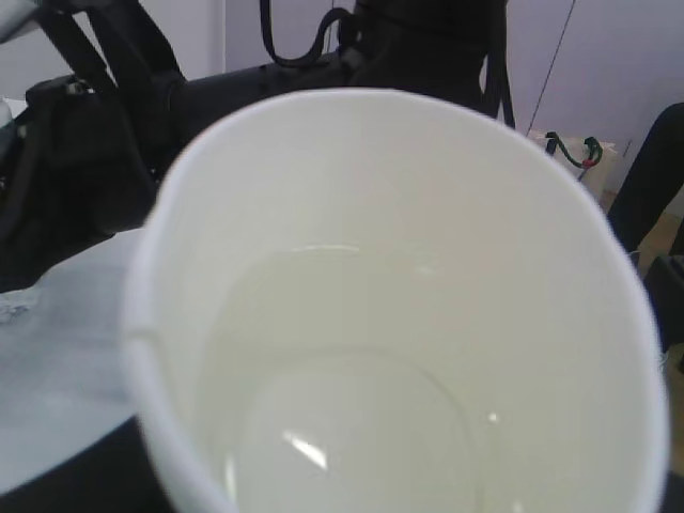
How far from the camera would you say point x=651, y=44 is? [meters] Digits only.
2.19

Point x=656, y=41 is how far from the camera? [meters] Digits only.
2.18

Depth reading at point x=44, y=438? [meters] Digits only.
0.21

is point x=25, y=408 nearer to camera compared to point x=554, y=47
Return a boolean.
True

